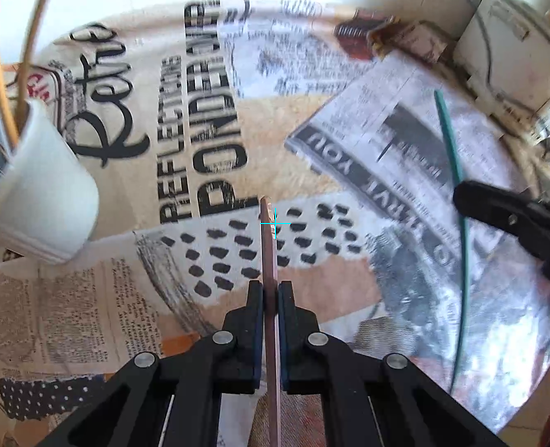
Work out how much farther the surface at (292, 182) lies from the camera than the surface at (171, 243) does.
26mm
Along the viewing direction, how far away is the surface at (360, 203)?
182mm
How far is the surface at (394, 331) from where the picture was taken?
149mm
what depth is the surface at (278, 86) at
221mm
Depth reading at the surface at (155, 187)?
169mm
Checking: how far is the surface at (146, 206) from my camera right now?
163mm
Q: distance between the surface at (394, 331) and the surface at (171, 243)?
162mm
